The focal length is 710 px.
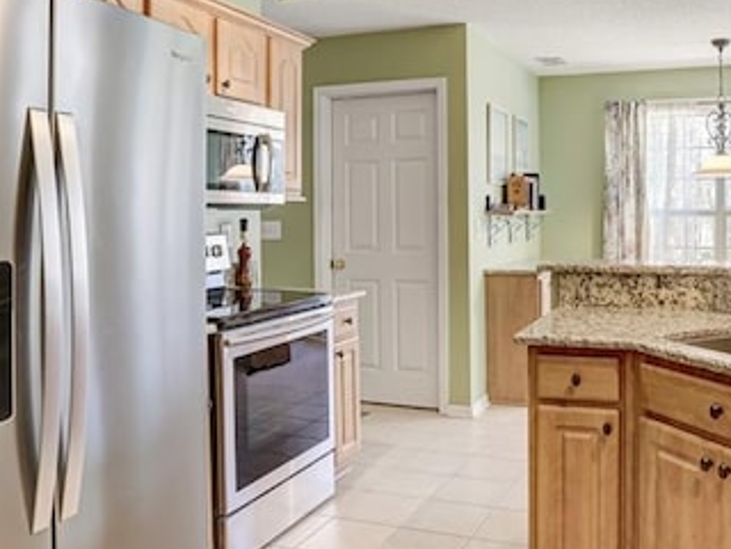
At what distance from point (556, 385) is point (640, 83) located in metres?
4.64

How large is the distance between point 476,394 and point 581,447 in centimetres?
251

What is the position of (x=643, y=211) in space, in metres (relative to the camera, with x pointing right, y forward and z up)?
(2.46, 5.95, 0.55)

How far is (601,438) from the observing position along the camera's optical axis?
6.99ft

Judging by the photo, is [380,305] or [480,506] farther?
[380,305]

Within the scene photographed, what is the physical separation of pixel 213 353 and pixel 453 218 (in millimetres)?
2284

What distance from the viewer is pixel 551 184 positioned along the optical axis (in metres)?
6.33

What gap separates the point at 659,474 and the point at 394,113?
3.28 meters

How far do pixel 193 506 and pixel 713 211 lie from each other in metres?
5.15

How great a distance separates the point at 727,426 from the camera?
1727 millimetres

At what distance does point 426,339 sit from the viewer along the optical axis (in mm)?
4742

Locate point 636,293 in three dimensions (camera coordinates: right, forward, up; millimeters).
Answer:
(1055, 2642, -79)

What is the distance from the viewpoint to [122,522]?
197cm

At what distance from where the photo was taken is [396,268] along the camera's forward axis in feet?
15.8

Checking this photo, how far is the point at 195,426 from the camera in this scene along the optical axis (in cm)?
221

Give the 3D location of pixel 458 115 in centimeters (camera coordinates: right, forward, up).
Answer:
(60, 449, 103)

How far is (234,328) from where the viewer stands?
8.74 ft

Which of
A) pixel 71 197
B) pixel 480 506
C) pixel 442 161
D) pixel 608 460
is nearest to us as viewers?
pixel 71 197

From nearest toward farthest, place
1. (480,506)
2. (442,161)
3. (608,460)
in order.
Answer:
(608,460) → (480,506) → (442,161)

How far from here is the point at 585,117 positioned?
613 cm

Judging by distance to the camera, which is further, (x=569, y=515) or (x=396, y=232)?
(x=396, y=232)

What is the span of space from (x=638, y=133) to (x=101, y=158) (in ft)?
16.8
